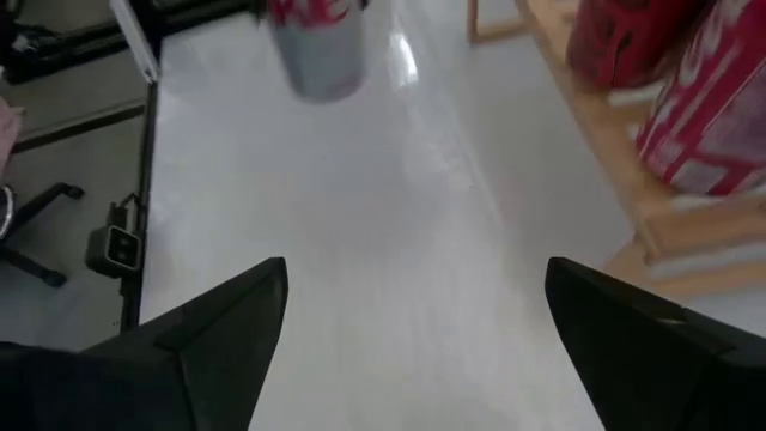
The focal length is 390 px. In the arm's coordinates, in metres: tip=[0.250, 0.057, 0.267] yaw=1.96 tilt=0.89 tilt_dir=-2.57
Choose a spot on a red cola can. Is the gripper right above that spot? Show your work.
Red cola can: pixel (703, 131)
Going straight down, the gripper lands at: (463, 387)
Offset right in the picture ~ 0.124 m
Offset up in the picture ~ 0.082 m
Picture right, in the arm's axes = (cos(yaw), sin(yaw)) = (cos(1.96), sin(1.96)) = (-0.379, 0.925)
Picture up, in the arm's axes = (-sin(yaw), cos(yaw)) = (-0.925, -0.379)
Move = offset right * picture right + offset up * picture up = 0.124 * (-0.379, 0.925) + 0.082 * (-0.925, -0.379) = (-0.123, 0.084) m
Goal = tip + move = (0.250, 0.057) + (-0.123, 0.084) = (0.127, 0.141) m
Distance to move = sqrt((-0.123)**2 + 0.084**2) = 0.149 m
Lined up (within 0.02 m)? 0.149 >= 0.02, so no
